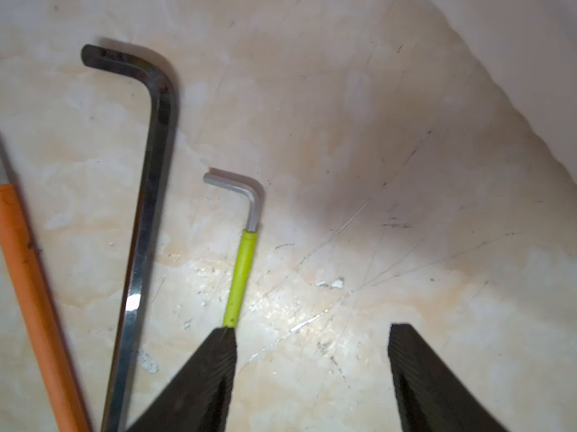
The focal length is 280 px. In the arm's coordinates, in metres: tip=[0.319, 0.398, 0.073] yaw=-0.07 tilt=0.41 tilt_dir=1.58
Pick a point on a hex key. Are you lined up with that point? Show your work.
Hex key: at (108, 60)
Going straight down, the gripper lands at: (312, 284)
Offset right in the picture: about -0.098 m
Offset up in the picture: about 0.107 m
Picture right, in the arm's axes = (cos(yaw), sin(yaw)) = (cos(-0.07), sin(-0.07)) = (0.998, -0.070)
Picture up, in the arm's axes = (-sin(yaw), cos(yaw)) = (0.070, 0.998)
Move = offset right * picture right + offset up * picture up = -0.098 * (0.998, -0.070) + 0.107 * (0.070, 0.998) = (-0.090, 0.114) m
Goal = tip + move = (0.319, 0.398) + (-0.090, 0.114) = (0.229, 0.512) m
Distance to move = sqrt((-0.090)^2 + 0.114^2) = 0.145 m
Lined up (within 0.02 m)? 0.145 >= 0.02, so no
